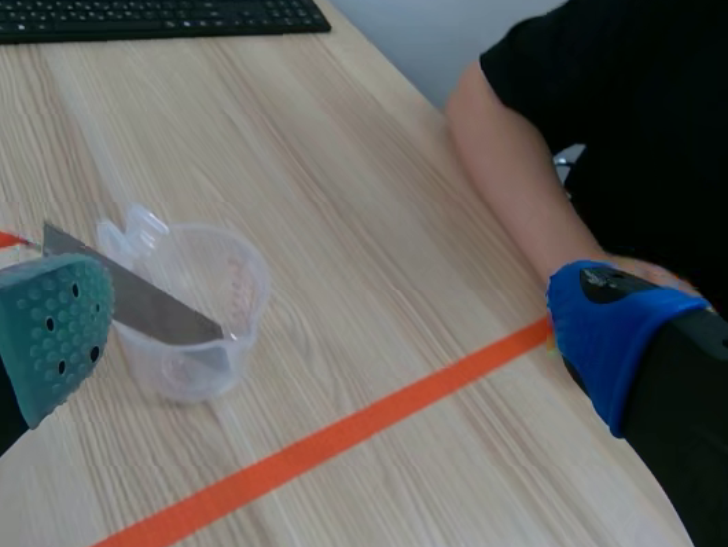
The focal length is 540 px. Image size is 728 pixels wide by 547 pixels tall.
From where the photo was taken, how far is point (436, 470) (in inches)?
14.45

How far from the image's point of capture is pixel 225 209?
0.474 meters

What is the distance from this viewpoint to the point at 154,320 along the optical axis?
1.032 feet

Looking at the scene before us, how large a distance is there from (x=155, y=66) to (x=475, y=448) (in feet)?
1.651

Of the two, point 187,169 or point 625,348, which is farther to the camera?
point 187,169

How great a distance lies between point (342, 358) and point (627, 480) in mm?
231

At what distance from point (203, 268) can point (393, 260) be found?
0.180 m

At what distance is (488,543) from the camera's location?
0.344 metres

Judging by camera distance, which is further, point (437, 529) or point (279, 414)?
point (279, 414)

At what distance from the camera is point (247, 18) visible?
664 mm

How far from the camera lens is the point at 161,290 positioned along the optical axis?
36.3 cm

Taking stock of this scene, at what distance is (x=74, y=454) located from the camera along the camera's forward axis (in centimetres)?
32.2

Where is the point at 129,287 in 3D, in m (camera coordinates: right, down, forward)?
(-0.135, 0.008, 0.313)

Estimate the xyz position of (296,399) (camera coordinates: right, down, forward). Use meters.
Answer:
(-0.047, 0.087, 0.377)

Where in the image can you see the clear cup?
(192, 367)

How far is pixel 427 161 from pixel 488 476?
34.0 cm

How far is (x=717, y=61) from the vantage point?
1.413ft
